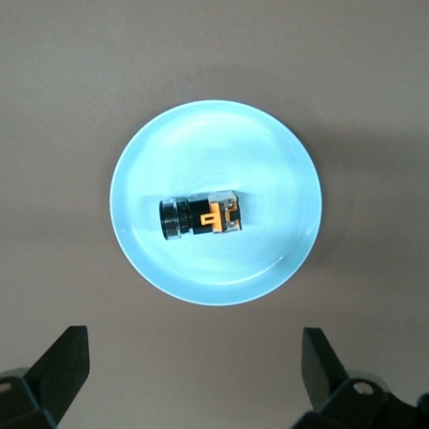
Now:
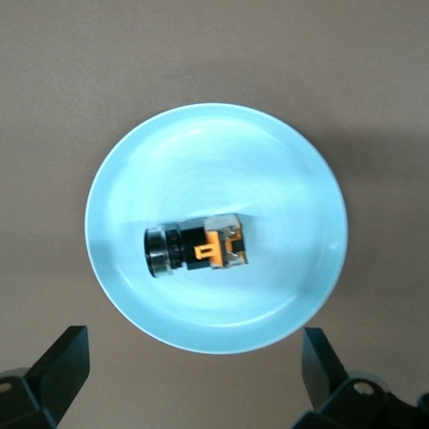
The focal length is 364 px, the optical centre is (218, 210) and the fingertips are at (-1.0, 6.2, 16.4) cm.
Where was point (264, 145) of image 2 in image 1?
[258, 136]
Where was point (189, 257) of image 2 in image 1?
[195, 223]
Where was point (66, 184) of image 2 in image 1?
[93, 163]
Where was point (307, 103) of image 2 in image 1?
[294, 103]
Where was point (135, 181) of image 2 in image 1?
[152, 162]
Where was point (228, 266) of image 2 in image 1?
[226, 231]
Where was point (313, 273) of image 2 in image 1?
[294, 241]
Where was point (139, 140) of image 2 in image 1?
[156, 128]
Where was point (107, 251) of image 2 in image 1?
[127, 219]
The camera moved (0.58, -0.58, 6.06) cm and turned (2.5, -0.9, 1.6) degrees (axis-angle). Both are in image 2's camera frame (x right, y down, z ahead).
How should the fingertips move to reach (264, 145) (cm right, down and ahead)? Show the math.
Match in image 1: (258, 136)
Lens distortion: small
Without the rotation = (258, 136) rotated by (-2.5, 0.9, -1.6) degrees = (262, 151)
Shift in y = 151 - 145 = 6 px, too small to triangulate
Depth ~ 25.3 cm
Right of the camera = (x - centre x) * depth / focal length = (264 - 218) * 25.3 / 364 = 3.2 cm
Down from the camera = (y - centre y) * depth / focal length = (145 - 210) * 25.3 / 364 = -4.5 cm
Offset = (right, down, depth) - fingertips = (3.2, -4.5, 25.3) - (-1.0, 6.2, 16.4) = (4.2, -10.7, 8.9) cm
If I closed now, would that point be between the fingertips? no
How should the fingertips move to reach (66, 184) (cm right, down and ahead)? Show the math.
Match in image 1: (93, 163)
Lens distortion: small
Without the rotation = (93, 163) rotated by (-2.5, 0.9, -1.6) degrees = (99, 183)
Shift in x = 99 - 66 = 33 px
Pixels from centre = 99 - 218 = -119 px
Depth = (focal length * move right - pixels from centre * move ahead) / shift = (364 * 0.58 - (-119) * 6.06) / 33 = (211.12 - (-721.14)) / 33 = 932.26 / 33 = 28.3 cm
Right of the camera = (x - centre x) * depth / focal length = (66 - 218) * 28.3 / 364 = -11.8 cm
Down from the camera = (y - centre y) * depth / focal length = (184 - 210) * 28.3 / 364 = -2.0 cm
Offset = (right, down, depth) - fingertips = (-11.8, -2.0, 28.3) - (-1.0, 6.2, 16.4) = (-10.8, -8.2, 11.9) cm
If I closed now, would that point be between the fingertips? no
